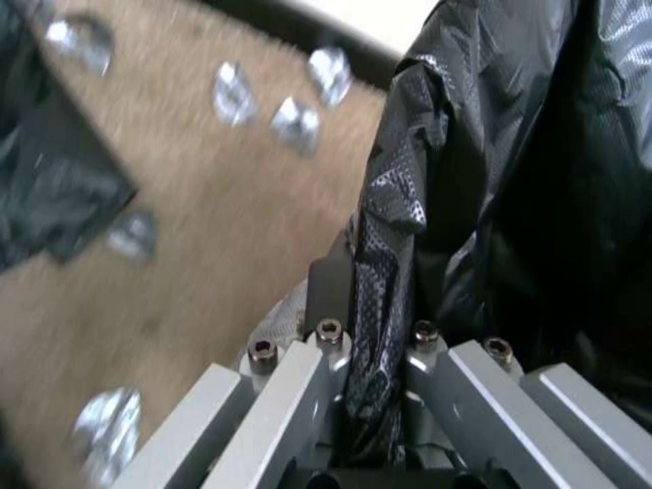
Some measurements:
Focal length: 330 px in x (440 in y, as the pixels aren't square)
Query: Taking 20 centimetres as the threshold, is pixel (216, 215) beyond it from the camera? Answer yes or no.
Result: yes
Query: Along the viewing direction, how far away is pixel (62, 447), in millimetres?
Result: 278 millimetres
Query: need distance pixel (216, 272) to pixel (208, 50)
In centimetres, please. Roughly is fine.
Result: 22 centimetres
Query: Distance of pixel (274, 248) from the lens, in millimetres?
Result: 384 millimetres
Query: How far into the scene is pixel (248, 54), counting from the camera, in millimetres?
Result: 436 millimetres
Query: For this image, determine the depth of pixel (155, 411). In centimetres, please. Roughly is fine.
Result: 31 centimetres
